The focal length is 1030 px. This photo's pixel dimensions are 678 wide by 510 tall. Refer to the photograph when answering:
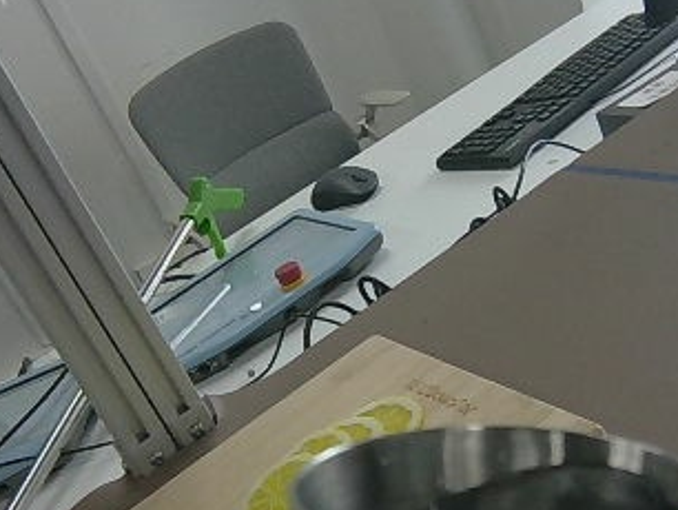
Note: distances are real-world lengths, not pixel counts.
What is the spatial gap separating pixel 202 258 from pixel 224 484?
76.4 centimetres

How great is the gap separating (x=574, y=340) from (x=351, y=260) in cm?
51.4

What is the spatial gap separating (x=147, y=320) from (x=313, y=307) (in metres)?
0.412

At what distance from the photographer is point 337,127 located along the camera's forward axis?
2438mm

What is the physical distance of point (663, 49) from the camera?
4.493ft

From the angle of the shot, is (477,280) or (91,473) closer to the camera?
(477,280)

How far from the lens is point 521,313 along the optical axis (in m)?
0.682

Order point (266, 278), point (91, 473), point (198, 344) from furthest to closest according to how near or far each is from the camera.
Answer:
1. point (266, 278)
2. point (198, 344)
3. point (91, 473)

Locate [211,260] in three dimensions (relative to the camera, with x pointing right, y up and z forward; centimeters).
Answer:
(-16.4, -0.8, 134.6)

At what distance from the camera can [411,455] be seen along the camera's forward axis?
0.213 meters

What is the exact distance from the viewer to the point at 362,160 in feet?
5.022

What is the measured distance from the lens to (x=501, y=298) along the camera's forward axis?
2.343 ft

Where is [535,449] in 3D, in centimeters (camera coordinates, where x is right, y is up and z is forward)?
(4.1, -4.0, 21.1)

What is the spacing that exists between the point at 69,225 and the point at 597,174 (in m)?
0.419

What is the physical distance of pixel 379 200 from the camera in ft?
4.369

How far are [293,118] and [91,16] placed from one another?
1.903 feet

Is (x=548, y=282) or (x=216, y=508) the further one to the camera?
(x=548, y=282)

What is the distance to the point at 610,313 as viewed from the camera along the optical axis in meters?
0.631

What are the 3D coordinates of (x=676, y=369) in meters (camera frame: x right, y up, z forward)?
(0.184, -0.062, 0.549)

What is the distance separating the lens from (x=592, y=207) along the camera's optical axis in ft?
2.560

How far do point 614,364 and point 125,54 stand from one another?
7.332 ft

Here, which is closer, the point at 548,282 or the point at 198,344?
the point at 548,282

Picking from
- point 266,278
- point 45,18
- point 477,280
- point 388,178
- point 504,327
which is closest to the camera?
point 504,327
